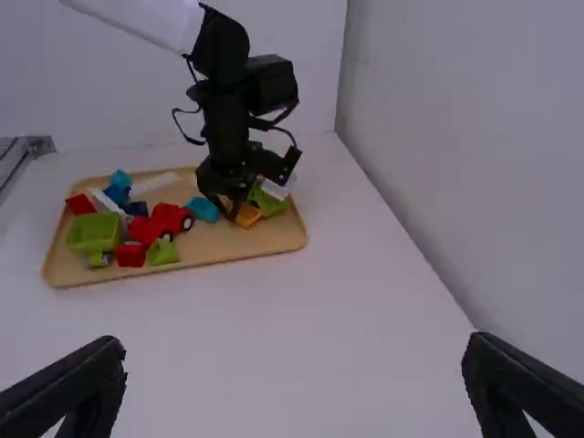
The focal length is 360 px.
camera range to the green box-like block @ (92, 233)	52 cm
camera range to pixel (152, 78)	72 cm
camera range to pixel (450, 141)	50 cm
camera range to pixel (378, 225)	61 cm
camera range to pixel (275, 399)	38 cm
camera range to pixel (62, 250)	53 cm
